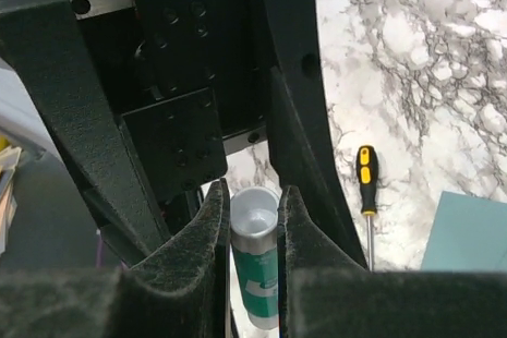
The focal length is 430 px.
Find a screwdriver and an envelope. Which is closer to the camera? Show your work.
Screwdriver: at (366, 161), depth ≈ 49.1 cm
Envelope: at (478, 233), depth ≈ 42.4 cm
Comparison: 42.4 < 49.1
Answer: envelope
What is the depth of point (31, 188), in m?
0.780
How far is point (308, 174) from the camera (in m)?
0.153
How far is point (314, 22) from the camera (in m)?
0.151
